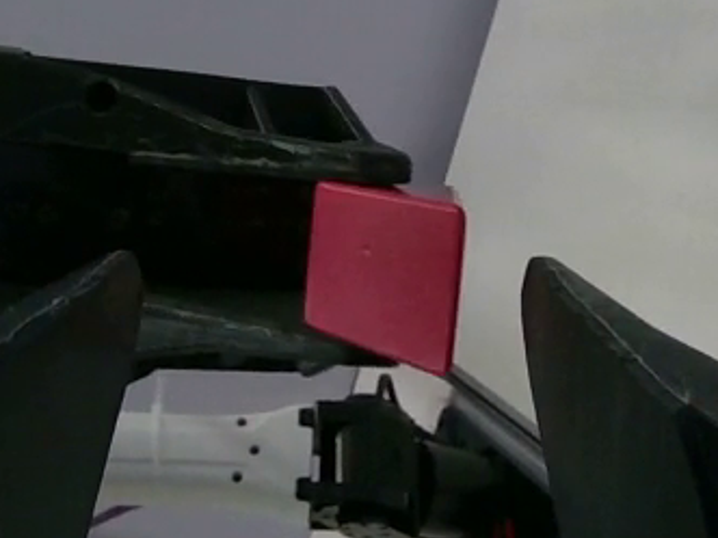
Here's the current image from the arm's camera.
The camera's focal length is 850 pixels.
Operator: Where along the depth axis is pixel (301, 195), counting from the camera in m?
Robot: around 0.238m
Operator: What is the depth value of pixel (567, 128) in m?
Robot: around 0.643m
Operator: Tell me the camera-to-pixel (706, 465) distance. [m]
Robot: around 0.070m
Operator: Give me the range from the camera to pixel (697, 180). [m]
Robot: around 0.502m
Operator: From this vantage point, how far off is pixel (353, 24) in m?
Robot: around 0.822m
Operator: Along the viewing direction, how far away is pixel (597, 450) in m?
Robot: around 0.102m
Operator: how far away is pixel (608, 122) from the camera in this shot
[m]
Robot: around 0.596m
